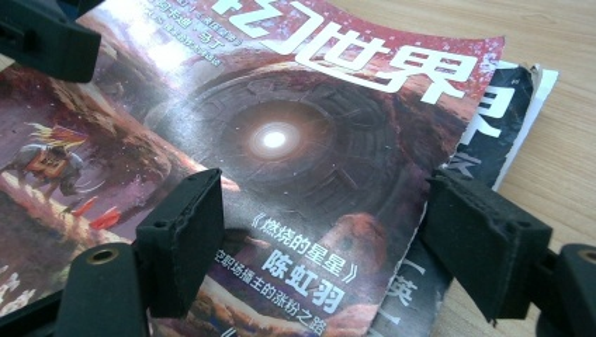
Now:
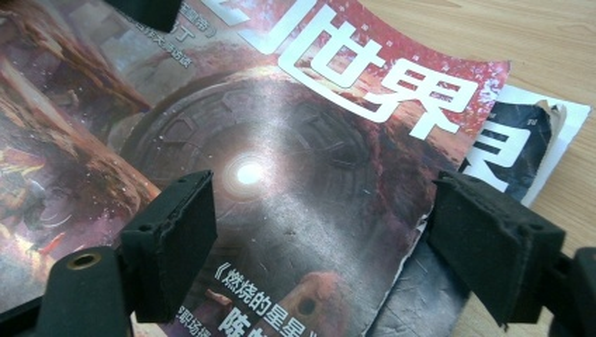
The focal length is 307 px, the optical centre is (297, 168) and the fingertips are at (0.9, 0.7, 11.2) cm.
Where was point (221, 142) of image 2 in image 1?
[247, 117]
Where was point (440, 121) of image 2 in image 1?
[447, 89]
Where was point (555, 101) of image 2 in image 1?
[532, 63]
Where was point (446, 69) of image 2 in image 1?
[447, 48]
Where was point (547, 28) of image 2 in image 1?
[512, 17]
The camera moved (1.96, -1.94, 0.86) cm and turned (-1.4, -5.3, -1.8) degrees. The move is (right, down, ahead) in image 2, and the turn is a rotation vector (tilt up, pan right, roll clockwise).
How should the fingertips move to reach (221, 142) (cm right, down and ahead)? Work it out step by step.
Match in image 1: (247, 117)
Lens distortion: small
Without the rotation = (247, 117) rotated by (1.4, 5.3, 1.8) degrees = (277, 109)
Parallax in x = 277 - 221 = 56 px
Pixels from centre = 277 - 297 = -20 px
Depth = (focal length × move right - pixels from centre × move ahead) / parallax = (307 × 1.96 - (-20) × 0.86) / 56 = (601.72 - (-17.2)) / 56 = 618.92 / 56 = 11.1 cm
Right of the camera = (x - centre x) × depth / focal length = (221 - 297) × 11.1 / 307 = -2.7 cm
Down from the camera = (y - centre y) × depth / focal length = (142 - 168) × 11.1 / 307 = -0.9 cm
From the fingertips = (right, down, depth) - fingertips = (-2.7, -0.9, 11.1) - (0.9, 0.7, 11.2) = (-3.6, -1.6, -0.1) cm
Is that point where the fingertips would close? maybe
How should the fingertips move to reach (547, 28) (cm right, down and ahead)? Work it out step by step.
Match in image 1: (512, 17)
Lens distortion: small
Without the rotation = (512, 17) rotated by (1.4, 5.3, 1.8) degrees = (566, 4)
Parallax in y = 4 - 28 = -24 px
Pixels from centre = 4 - 168 = -164 px
Depth = (focal length × move down - pixels from centre × move ahead) / parallax = (307 × (-1.94) - (-164) × 0.86) / (-24) = (-595.58 - (-141.04)) / (-24) = -454.54 / (-24) = 18.9 cm
Right of the camera = (x - centre x) × depth / focal length = (547 - 297) × 18.9 / 307 = 15.4 cm
Down from the camera = (y - centre y) × depth / focal length = (28 - 168) × 18.9 / 307 = -8.6 cm
From the fingertips = (right, down, depth) - fingertips = (15.4, -8.6, 18.9) - (0.9, 0.7, 11.2) = (14.5, -9.3, 7.7) cm
Is that point where the fingertips would close? no
